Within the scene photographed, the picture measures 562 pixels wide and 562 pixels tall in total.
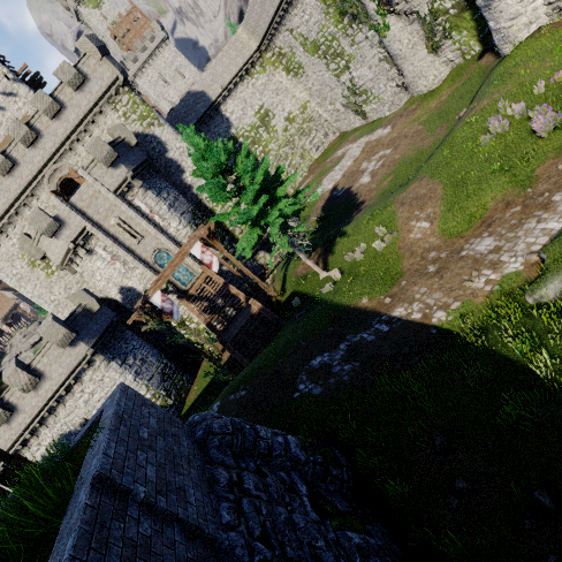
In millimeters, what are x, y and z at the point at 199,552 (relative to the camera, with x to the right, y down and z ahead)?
(-1089, 3640, 4562)

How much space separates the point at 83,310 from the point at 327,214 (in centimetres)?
2068

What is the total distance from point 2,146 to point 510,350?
4747cm

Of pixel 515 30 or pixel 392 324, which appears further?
pixel 515 30

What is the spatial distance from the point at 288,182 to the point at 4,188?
976 inches

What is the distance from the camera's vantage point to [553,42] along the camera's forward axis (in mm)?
20078

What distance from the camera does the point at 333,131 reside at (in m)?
46.0

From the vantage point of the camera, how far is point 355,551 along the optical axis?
6630 millimetres

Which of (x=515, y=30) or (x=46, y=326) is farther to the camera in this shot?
(x=46, y=326)

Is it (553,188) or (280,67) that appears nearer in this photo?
(553,188)

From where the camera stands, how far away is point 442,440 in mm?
8501

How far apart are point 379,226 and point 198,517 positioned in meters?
18.2

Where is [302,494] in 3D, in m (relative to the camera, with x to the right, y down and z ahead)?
(0.45, 4.61, 7.62)

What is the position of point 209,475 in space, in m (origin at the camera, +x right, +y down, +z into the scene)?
(-1.36, 3.65, 6.53)

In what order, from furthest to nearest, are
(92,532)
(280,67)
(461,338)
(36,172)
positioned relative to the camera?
(280,67) → (36,172) → (461,338) → (92,532)

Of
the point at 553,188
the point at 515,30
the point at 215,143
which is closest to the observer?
the point at 553,188

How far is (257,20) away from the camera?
39.4m

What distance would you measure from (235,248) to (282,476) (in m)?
27.4

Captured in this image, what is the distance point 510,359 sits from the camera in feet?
31.7

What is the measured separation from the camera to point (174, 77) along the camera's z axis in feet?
240

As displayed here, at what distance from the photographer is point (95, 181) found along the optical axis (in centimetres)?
2798

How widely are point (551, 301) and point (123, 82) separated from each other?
34.3 meters

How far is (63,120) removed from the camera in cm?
3014
